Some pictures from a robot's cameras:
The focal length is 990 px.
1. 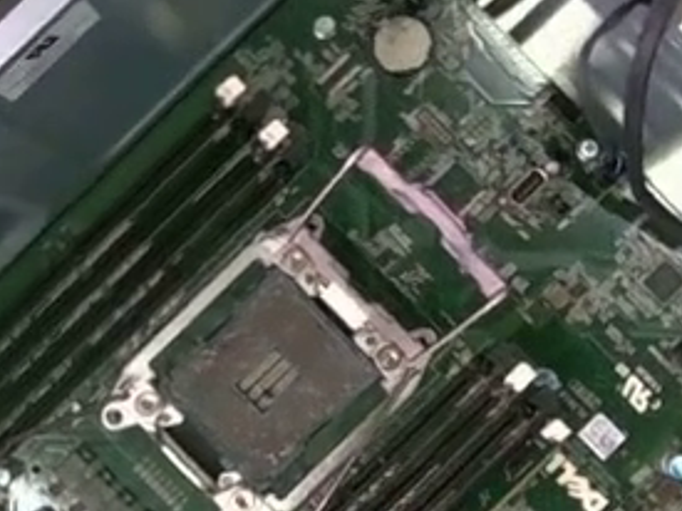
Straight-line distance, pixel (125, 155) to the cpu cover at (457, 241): 11.9 centimetres.
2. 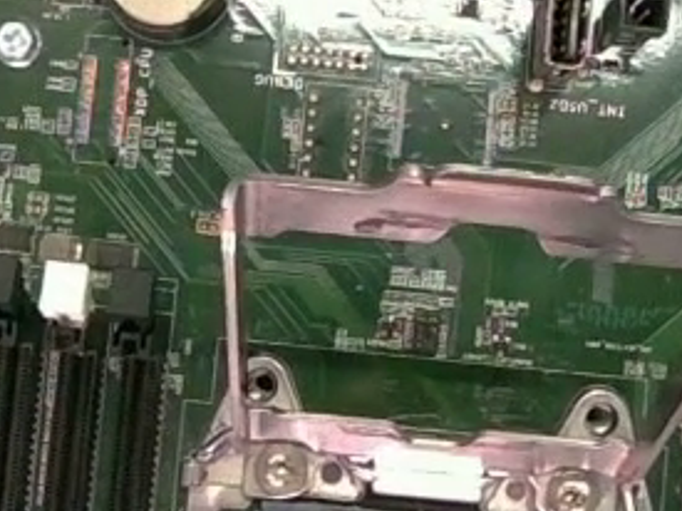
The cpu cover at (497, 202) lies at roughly 10.5 centimetres from the camera.
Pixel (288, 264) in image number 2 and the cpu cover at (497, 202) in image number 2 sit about 6.3 centimetres from each other.
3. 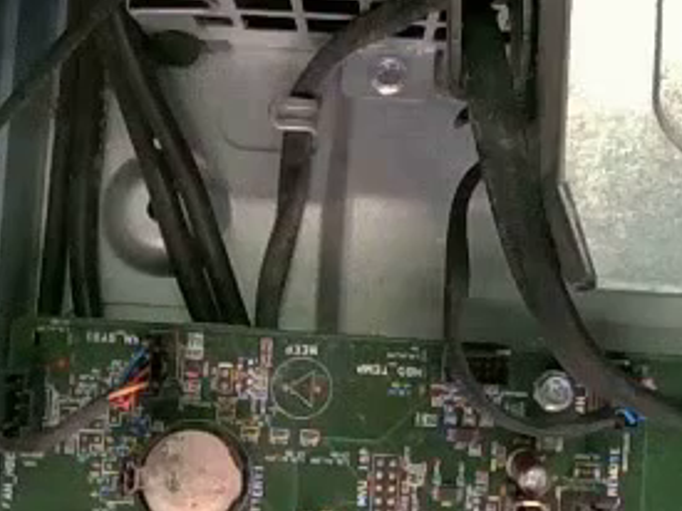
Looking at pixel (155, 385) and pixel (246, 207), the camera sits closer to pixel (155, 385).
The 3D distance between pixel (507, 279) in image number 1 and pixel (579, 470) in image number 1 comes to 7.0 centimetres.
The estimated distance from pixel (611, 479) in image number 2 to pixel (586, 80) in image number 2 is 6.5 centimetres.
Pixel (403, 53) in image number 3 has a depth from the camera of 22.3 centimetres.
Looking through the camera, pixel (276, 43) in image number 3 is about 22.9 centimetres away.
